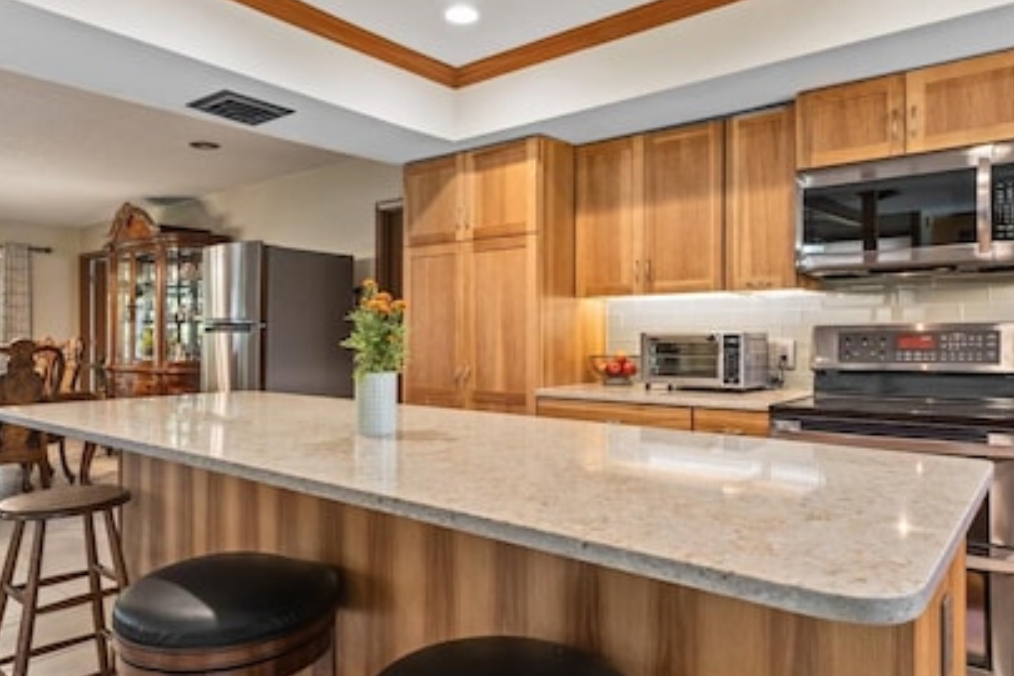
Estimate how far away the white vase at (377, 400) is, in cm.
182.2
